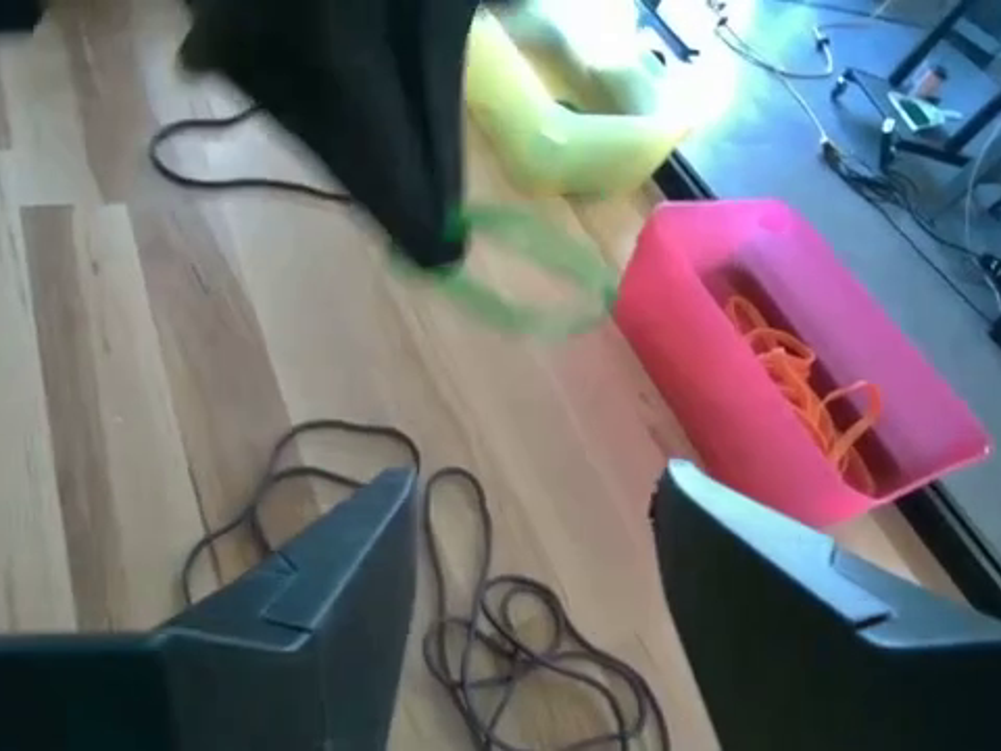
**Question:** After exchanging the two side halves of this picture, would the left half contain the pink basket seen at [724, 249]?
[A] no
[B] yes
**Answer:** [B] yes

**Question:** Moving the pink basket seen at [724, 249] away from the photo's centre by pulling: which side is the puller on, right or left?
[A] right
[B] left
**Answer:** [A] right

